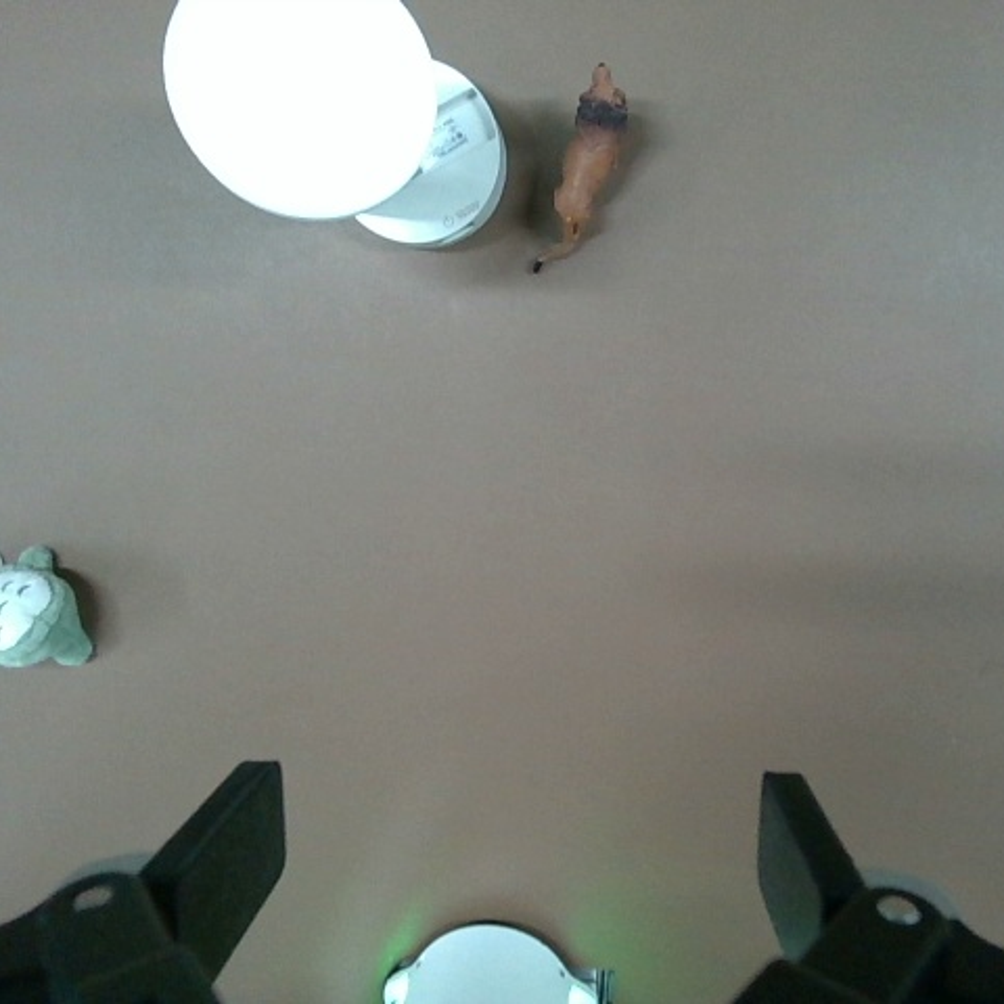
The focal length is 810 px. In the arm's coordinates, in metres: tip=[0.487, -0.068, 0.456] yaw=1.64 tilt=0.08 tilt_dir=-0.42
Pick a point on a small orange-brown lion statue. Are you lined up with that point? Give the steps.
Small orange-brown lion statue: pixel (601, 113)
Where the gripper would land: (584, 493)
Error right in the image: about 0.017 m
Error up in the image: about 0.247 m
Image right, in the arm's axes = (cos(yaw), sin(yaw)) = (cos(1.64), sin(1.64)) = (-0.069, 0.998)
Image up, in the arm's axes = (-sin(yaw), cos(yaw)) = (-0.998, -0.069)
Move = error right * image right + error up * image up = 0.017 * (-0.069, 0.998) + 0.247 * (-0.998, -0.069) = (-0.248, 0.000) m
New position = tip + move = (0.487, -0.068) + (-0.248, 0.000) = (0.239, -0.068) m
Distance to move = sqrt((-0.248)^2 + 0.000^2) = 0.248 m
Lined up (within 0.02 m)? 0.248 >= 0.02, so no
